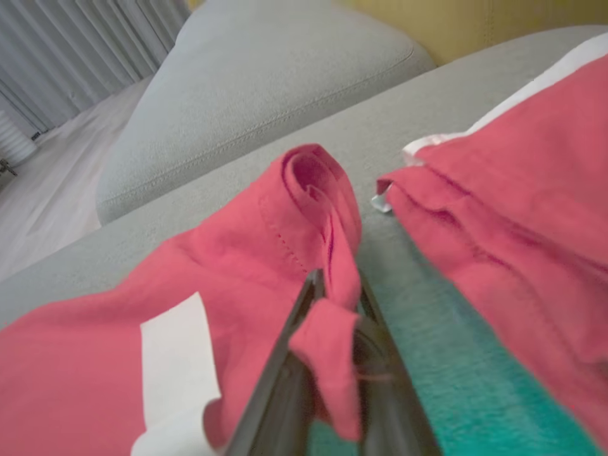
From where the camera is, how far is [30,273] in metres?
0.29

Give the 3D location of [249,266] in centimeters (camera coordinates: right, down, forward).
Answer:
(-2.3, 1.6, 13.2)

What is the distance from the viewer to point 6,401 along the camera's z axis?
134 millimetres

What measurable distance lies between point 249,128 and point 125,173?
0.20 metres

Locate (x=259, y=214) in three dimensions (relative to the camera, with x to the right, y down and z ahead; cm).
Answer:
(-1.7, -0.5, 12.3)

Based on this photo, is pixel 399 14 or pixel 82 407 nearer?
pixel 82 407

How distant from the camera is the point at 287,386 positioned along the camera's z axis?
63 millimetres

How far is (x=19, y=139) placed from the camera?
269.5 centimetres

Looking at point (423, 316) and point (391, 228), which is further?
point (391, 228)

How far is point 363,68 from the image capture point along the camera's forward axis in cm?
42.6

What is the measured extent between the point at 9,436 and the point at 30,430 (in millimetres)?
12

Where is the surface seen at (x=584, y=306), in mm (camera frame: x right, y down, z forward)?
(69, 19, 69)

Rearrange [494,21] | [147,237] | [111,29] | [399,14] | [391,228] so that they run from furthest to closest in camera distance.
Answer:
[111,29], [399,14], [494,21], [147,237], [391,228]

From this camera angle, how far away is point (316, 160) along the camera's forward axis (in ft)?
0.41

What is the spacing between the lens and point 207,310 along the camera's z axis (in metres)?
0.12

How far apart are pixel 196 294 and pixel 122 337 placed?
0.04 m

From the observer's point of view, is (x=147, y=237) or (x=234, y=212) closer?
(x=234, y=212)

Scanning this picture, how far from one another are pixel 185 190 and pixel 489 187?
0.25 m

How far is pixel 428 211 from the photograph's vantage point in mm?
118

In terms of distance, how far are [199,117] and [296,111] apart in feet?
0.49

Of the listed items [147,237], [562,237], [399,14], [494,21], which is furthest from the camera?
[399,14]

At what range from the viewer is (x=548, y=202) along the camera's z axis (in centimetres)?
8.6

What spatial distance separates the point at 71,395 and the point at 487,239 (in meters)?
0.17
